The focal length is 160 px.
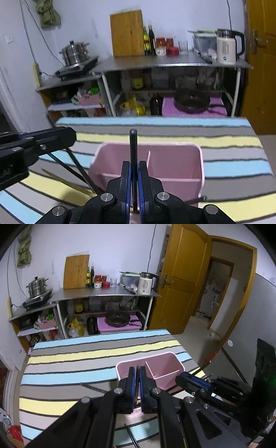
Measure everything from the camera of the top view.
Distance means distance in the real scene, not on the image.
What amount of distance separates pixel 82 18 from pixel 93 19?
0.13m

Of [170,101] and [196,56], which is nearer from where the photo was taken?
[196,56]

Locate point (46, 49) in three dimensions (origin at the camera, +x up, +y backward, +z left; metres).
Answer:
(0.695, -1.353, 0.956)

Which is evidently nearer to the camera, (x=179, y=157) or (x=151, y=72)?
(x=179, y=157)

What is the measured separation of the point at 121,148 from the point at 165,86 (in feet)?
4.09

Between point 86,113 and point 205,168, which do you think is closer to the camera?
point 205,168

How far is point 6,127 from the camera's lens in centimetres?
211.0

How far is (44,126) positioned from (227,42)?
5.771 ft

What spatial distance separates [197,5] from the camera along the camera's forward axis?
3.489ft

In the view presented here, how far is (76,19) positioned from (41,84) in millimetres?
759

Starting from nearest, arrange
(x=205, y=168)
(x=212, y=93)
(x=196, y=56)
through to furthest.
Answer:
1. (x=205, y=168)
2. (x=196, y=56)
3. (x=212, y=93)

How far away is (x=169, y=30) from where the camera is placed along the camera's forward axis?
1251 mm

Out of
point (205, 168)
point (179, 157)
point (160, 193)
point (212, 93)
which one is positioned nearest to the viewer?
point (160, 193)

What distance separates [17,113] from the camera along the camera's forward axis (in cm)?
110.6

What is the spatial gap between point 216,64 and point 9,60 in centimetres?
161.7

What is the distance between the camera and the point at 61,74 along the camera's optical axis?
119.0 cm

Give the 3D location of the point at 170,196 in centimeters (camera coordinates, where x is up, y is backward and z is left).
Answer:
(-4.5, -7.4, -1.8)

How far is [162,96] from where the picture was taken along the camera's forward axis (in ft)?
4.90

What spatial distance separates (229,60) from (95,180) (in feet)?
3.42

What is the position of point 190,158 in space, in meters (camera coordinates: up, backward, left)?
(-0.064, -0.204, -0.075)

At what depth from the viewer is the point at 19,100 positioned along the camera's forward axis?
111.0 cm

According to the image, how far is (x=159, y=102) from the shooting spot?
150.8 cm

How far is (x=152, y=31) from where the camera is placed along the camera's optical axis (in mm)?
1286
